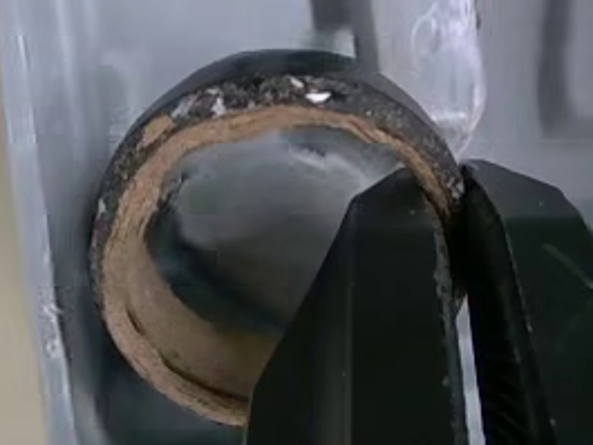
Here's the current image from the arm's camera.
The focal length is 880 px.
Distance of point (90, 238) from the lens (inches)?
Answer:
4.0 inches.
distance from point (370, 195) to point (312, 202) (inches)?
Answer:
0.6 inches.
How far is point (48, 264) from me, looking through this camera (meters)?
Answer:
0.098 meters.
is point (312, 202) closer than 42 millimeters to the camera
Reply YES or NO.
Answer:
NO.
